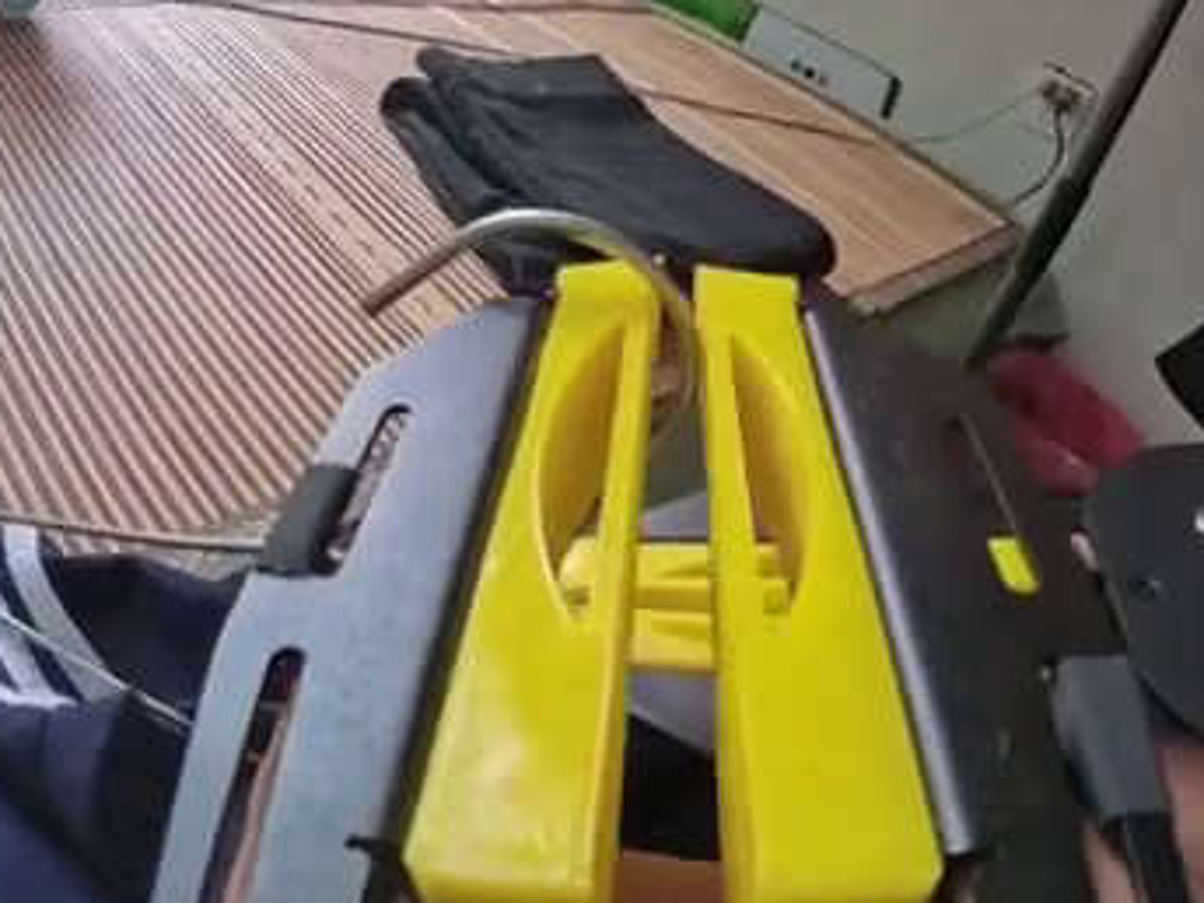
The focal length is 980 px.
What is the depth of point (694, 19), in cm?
219.6
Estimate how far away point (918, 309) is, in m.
1.243
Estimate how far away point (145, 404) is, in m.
0.598
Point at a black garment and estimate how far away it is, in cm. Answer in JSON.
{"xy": [488, 131], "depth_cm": 100.5}
